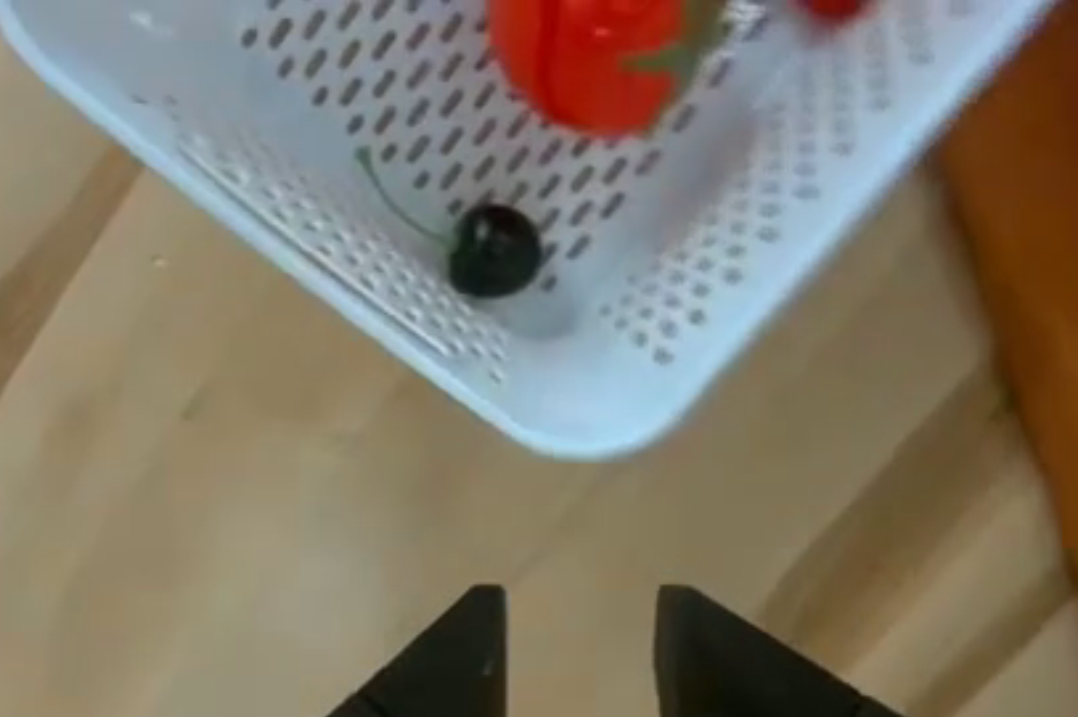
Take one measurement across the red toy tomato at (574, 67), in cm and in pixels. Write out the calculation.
Physical span ≈ 4.4 cm
Edge pixels: (504, 67), (697, 67)
Span in pixels = 697 - 504 = 193 px
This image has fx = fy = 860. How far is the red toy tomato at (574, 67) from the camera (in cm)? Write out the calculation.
Distance = focal length * physical span / span in pixels = 860 * 4.4 / 193 = 19.6 cm
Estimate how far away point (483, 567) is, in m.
0.270
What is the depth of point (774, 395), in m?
0.256
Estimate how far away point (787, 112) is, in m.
0.210
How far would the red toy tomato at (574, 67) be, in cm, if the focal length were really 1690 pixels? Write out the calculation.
Distance = focal length * physical span / span in pixels = 1690 * 4.4 / 193 = 38.5 cm
